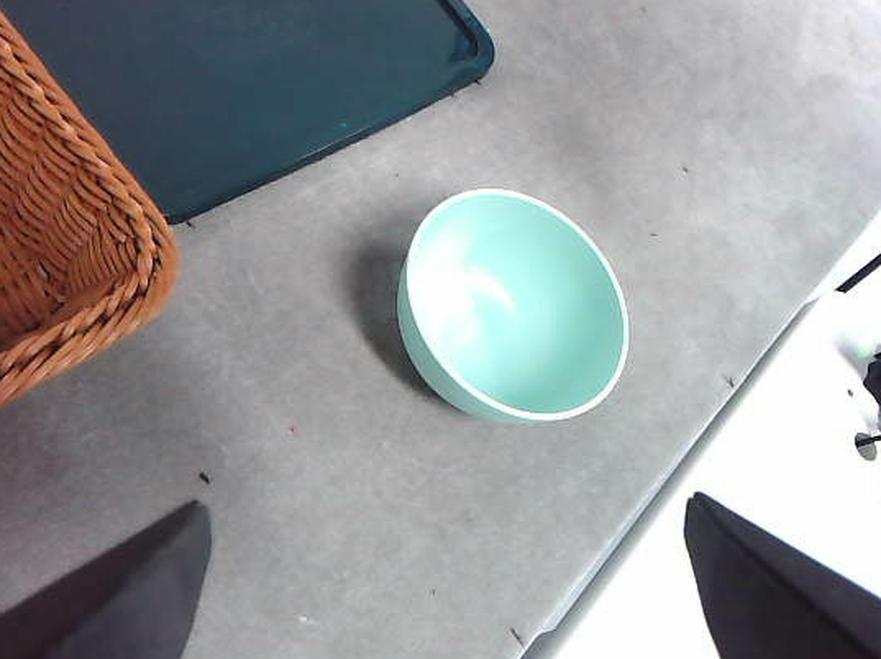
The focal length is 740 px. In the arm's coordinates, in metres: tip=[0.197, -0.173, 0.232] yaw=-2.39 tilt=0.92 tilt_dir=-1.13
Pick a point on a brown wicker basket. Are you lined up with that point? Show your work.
Brown wicker basket: pixel (56, 246)
Spot straight below the gripper: (259, 654)
Offset right in the picture ≈ -0.103 m
Offset up in the picture ≈ 0.145 m
Picture right, in the arm's axes = (cos(yaw), sin(yaw)) = (cos(-2.39), sin(-2.39)) = (-0.731, -0.683)
Picture up, in the arm's axes = (-sin(yaw), cos(yaw)) = (0.683, -0.731)
Move = offset right × picture right + offset up × picture up = -0.103 × (-0.731, -0.683) + 0.145 × (0.683, -0.731) = (0.174, -0.036) m
New position = tip + move = (0.197, -0.173) + (0.174, -0.036) = (0.371, -0.209) m
Length of the move = √(0.174² + (-0.036)²) = 0.178 m
Lined up (within 0.02 m)? 0.178 ≥ 0.02, so no
